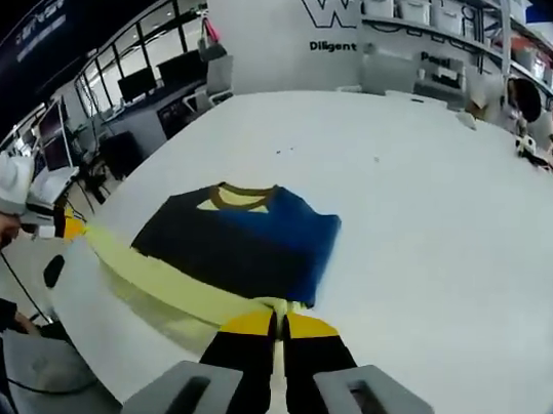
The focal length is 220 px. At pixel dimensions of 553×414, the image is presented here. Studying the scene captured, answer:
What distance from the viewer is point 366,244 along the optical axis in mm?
293

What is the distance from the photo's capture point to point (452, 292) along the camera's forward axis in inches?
8.11

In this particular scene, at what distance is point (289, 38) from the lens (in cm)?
194.8

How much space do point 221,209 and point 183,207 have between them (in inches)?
3.45

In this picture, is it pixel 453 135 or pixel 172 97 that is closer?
pixel 453 135

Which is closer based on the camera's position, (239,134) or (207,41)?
(239,134)

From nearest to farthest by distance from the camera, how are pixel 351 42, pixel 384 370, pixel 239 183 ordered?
pixel 384 370, pixel 239 183, pixel 351 42

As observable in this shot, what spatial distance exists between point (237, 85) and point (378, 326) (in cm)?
295.9

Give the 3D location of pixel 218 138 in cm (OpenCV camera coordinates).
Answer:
(-18.2, -21.5, 63.8)

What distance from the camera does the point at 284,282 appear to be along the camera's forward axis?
0.857 feet

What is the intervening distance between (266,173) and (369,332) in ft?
1.166

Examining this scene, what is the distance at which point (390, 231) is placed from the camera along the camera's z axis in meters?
0.302

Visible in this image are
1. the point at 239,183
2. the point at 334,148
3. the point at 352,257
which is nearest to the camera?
the point at 352,257

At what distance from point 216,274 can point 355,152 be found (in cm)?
39.5

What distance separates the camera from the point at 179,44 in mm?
2599

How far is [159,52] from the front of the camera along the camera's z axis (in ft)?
8.963

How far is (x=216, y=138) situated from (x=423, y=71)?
2.008 m

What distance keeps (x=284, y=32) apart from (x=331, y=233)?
261.7 cm

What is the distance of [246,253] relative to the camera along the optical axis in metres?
0.303

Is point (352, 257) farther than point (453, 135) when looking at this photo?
No

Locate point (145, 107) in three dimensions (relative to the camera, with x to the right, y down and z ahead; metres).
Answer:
(-1.306, -1.014, 1.707)

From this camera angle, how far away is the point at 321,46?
192.5cm

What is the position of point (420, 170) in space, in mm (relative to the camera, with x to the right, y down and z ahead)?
(315, -82, 395)
